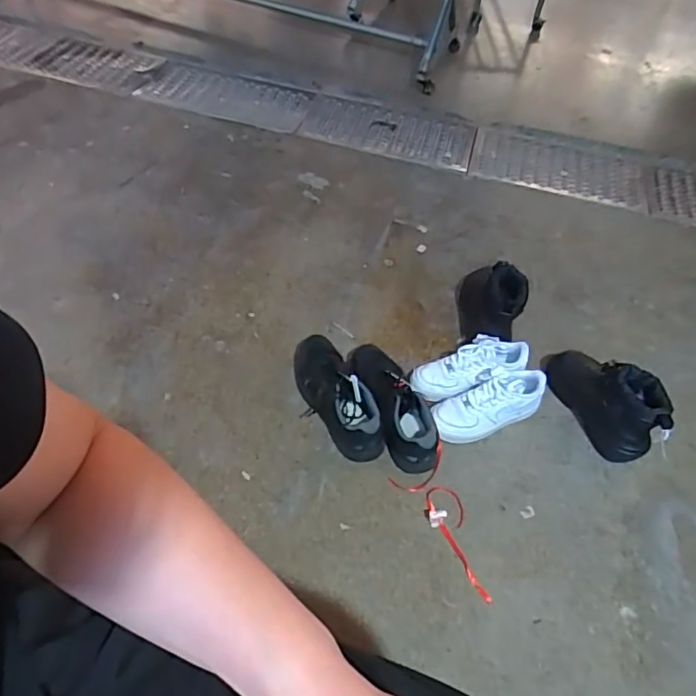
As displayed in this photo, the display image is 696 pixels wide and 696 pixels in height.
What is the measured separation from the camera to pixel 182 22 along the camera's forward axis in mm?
2367

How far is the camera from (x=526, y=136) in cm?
200.0

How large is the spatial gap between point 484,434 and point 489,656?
405 millimetres

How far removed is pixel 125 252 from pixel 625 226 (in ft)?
4.874

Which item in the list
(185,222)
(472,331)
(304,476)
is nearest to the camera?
(304,476)

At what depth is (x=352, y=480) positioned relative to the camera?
3.481 feet

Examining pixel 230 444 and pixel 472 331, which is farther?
pixel 472 331

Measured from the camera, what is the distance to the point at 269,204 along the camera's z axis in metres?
1.571

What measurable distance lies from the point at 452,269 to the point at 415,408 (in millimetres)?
546

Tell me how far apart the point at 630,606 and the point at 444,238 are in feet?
3.318

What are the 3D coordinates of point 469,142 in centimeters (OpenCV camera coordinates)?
(43.3, -73.1, 191.5)

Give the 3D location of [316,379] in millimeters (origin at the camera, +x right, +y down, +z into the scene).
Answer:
(-65, 63, 1109)

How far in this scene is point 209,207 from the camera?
5.126ft

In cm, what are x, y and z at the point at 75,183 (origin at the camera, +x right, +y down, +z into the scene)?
(-78.4, -47.4, 157.6)

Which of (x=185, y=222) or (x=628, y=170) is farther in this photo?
(x=628, y=170)

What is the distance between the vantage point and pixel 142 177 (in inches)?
63.54

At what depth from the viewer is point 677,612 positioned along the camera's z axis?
945 mm

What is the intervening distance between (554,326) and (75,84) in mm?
1805

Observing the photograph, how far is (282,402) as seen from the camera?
1158 millimetres

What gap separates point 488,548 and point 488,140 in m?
1.496

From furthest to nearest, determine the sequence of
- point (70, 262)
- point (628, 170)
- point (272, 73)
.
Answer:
point (272, 73)
point (628, 170)
point (70, 262)

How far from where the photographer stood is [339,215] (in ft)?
5.231

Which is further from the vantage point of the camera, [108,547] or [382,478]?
[382,478]
